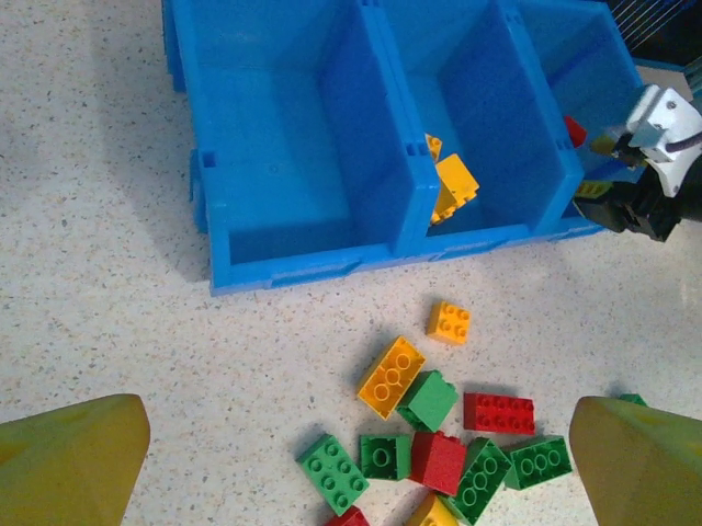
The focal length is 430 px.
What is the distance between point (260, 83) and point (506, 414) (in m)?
0.39

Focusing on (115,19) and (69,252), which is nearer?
(69,252)

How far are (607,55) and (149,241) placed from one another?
0.51 metres

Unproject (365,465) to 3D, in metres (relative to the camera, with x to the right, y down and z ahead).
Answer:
(0.012, 0.161, 0.337)

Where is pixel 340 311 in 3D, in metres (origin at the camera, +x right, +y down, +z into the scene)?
(-0.009, 0.043, 0.376)

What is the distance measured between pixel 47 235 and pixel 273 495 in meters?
0.26

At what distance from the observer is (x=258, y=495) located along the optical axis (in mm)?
311

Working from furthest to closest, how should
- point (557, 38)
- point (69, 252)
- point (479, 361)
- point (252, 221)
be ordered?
point (557, 38) > point (479, 361) > point (252, 221) > point (69, 252)

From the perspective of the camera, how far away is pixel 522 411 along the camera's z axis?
38.7 centimetres

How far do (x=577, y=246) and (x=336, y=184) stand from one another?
30.2cm

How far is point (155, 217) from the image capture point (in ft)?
1.13

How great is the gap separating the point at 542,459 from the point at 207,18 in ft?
1.58

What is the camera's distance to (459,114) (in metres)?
0.47

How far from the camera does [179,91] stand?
381mm

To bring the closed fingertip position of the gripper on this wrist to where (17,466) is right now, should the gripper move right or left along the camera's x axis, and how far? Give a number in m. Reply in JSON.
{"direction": "left", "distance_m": 0.051}

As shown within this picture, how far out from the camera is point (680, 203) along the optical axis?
1.136 feet

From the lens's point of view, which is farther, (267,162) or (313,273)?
(267,162)

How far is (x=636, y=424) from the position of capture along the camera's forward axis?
0.243 feet

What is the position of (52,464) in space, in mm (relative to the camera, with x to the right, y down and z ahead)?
(-47, 32, 66)

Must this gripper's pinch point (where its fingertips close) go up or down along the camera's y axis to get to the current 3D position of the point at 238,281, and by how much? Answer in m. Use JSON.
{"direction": "up", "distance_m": 0.021}

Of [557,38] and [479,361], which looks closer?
[479,361]

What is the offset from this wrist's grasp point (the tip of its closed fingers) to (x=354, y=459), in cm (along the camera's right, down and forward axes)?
(0.2, 12.5, 25.0)

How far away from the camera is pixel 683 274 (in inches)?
21.90

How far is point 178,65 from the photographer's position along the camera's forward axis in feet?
1.14

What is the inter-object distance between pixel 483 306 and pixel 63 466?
404 mm

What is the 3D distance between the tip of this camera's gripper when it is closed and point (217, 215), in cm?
19.4

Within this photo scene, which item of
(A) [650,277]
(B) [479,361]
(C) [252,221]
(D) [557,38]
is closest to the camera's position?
(C) [252,221]
